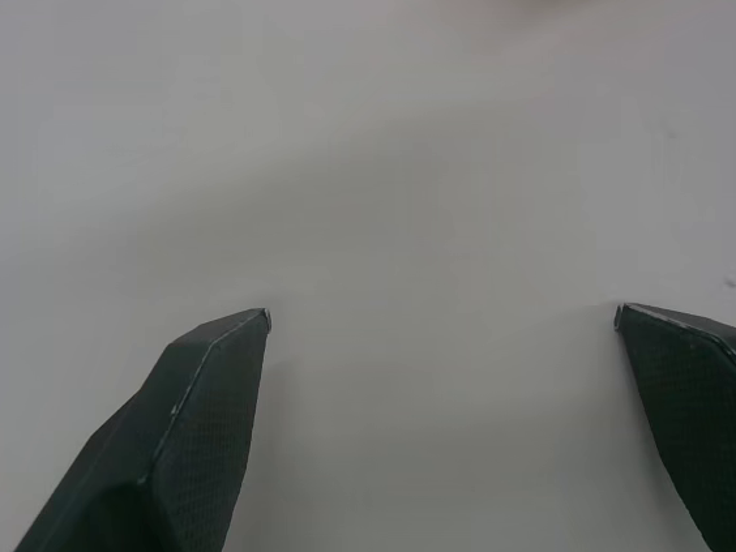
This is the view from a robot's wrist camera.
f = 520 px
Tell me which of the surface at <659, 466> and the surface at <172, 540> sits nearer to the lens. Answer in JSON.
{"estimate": "surface at <172, 540>"}
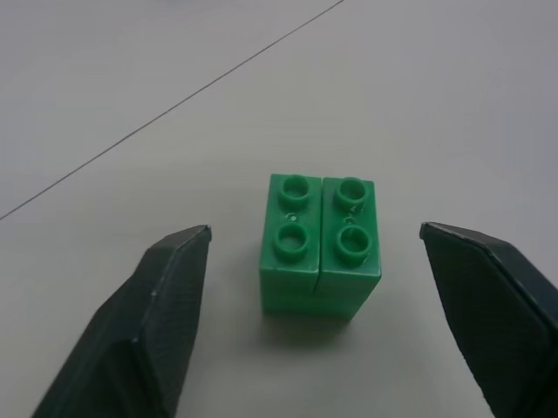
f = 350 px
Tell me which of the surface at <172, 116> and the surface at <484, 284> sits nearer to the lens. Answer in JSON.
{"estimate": "surface at <484, 284>"}
